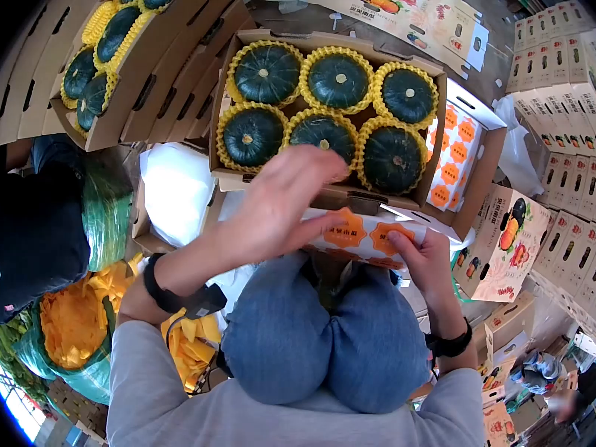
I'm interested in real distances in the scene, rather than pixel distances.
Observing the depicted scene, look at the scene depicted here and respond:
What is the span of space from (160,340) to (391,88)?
45.2cm

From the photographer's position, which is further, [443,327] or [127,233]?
[127,233]

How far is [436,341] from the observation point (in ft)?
0.892

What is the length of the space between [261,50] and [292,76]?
0.061 metres

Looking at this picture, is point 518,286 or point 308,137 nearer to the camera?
point 308,137

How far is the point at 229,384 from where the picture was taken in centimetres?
21.4

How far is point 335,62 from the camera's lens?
24.3 cm

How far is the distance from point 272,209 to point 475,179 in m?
0.627

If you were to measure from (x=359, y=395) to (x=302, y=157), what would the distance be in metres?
0.229

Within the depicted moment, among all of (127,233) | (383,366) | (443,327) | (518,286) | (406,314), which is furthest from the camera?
(127,233)

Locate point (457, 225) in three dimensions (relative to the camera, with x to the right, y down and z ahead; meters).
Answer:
(0.460, 0.002, 0.545)

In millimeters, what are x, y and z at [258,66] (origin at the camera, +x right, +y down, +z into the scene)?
(-56, -211, 252)

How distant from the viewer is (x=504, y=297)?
0.437 meters

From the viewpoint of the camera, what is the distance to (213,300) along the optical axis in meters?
0.279

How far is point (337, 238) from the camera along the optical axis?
302 mm

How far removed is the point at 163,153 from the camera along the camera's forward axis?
51.4 cm

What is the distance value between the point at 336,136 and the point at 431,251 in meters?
0.187

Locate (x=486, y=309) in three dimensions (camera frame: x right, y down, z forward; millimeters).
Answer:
(727, 332, 614)

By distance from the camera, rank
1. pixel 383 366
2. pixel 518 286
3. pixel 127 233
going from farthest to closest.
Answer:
pixel 127 233 > pixel 518 286 > pixel 383 366

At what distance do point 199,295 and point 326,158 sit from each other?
0.768 ft

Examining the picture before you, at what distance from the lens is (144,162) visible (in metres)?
0.510

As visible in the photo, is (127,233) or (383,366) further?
(127,233)

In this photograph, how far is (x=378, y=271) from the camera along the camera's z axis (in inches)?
13.56
